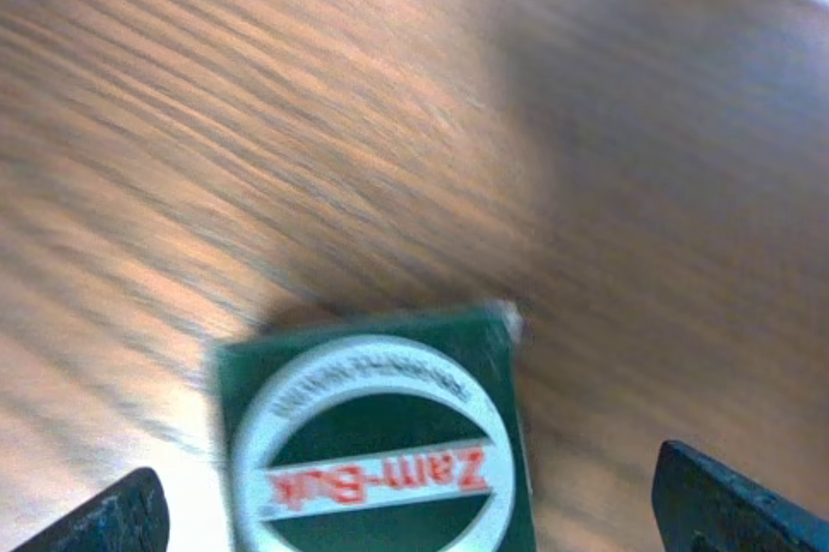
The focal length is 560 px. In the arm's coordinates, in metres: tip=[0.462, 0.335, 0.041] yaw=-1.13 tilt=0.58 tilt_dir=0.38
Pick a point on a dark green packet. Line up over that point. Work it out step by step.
Dark green packet: at (381, 491)
Going straight down, the gripper lands at: (389, 490)
Offset right in the picture: about -0.002 m
Offset up in the picture: about 0.000 m
Picture right, in the arm's axes = (cos(yaw), sin(yaw)) = (cos(-1.13), sin(-1.13)) = (0.427, -0.904)
Picture up, in the arm's axes = (-sin(yaw), cos(yaw)) = (0.904, 0.427)
Move = offset right * picture right + offset up * picture up = -0.002 * (0.427, -0.904) + 0.000 * (0.904, 0.427) = (-0.001, 0.002) m
Goal = tip + move = (0.462, 0.335) + (-0.001, 0.002) = (0.461, 0.337) m
Length of the move = sqrt((-0.001)^2 + 0.002^2) = 0.002 m
Lined up to begin with (within 0.02 m)? 0.002 < 0.02, so yes
